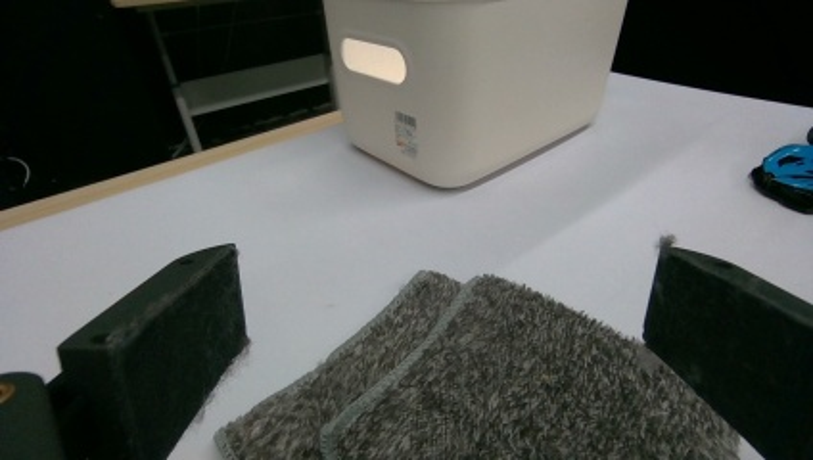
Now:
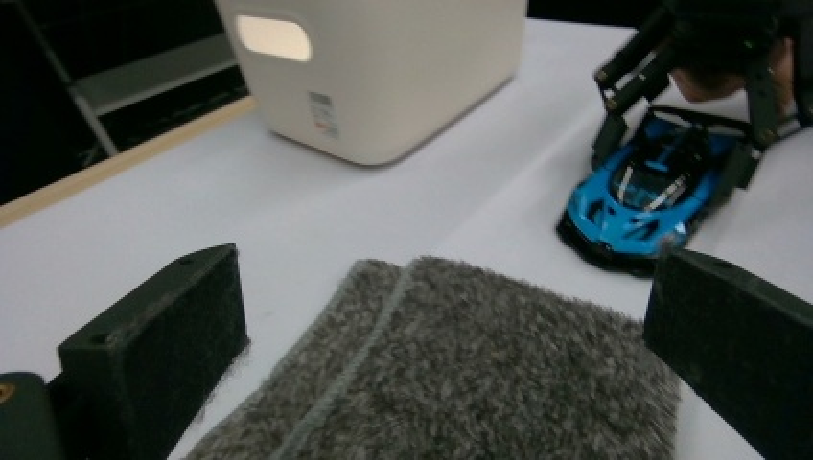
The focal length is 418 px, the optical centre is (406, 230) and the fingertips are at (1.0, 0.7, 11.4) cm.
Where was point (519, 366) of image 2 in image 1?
[569, 393]
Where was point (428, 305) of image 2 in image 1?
[485, 320]
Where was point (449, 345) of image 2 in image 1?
[501, 361]
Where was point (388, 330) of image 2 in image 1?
[443, 337]
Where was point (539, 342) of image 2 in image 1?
[592, 373]
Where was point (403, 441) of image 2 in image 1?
[447, 440]
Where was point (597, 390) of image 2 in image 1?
[647, 430]
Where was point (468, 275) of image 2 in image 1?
[528, 298]
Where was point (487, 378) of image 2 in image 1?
[535, 398]
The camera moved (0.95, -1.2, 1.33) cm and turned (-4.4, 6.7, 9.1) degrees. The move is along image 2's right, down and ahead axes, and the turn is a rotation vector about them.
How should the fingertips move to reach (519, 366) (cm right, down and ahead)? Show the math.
In image 1: (569, 393)
Lens distortion: small
Corrected for the turn = (569, 393) rotated by (4.4, -6.7, -9.1) degrees = (531, 329)
Shift in y = 329 - 366 = -37 px
Pixels from centre = 329 - 230 = 99 px
Depth = (focal length × move down - pixels from centre × move ahead) / shift = (418 × (-1.2) - 99 × 1.33) / (-37) = (-501.6 - 131.67) / (-37) = -633.27 / (-37) = 17.1 cm
Right of the camera = (x - centre x) × depth / focal length = (519 - 406) × 17.1 / 418 = 4.6 cm
Down from the camera = (y - centre y) × depth / focal length = (366 - 230) × 17.1 / 418 = 5.6 cm
From the fingertips = (right, down, depth) - fingertips = (4.6, 5.6, 17.1) - (1.0, 0.7, 11.4) = (3.6, 4.9, 5.7) cm
Between the fingers? no
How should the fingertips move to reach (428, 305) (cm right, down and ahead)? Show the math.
In image 1: (485, 320)
Lens distortion: small
Corrected for the turn = (485, 320) rotated by (4.4, -6.7, -9.1) degrees = (445, 276)
Shift in y = 276 - 305 = -29 px
Pixels from centre = 276 - 230 = 46 px
Depth = (focal length × move down - pixels from centre × move ahead) / shift = (418 × (-1.2) - 46 × 1.33) / (-29) = (-501.6 - 61.18) / (-29) = -562.78 / (-29) = 19.4 cm
Right of the camera = (x - centre x) × depth / focal length = (428 - 406) × 19.4 / 418 = 1.0 cm
Down from the camera = (y - centre y) × depth / focal length = (305 - 230) × 19.4 / 418 = 3.5 cm
From the fingertips = (right, down, depth) - fingertips = (1.0, 3.5, 19.4) - (1.0, 0.7, 11.4) = (0.0, 2.8, 8.0) cm
Between the fingers? no
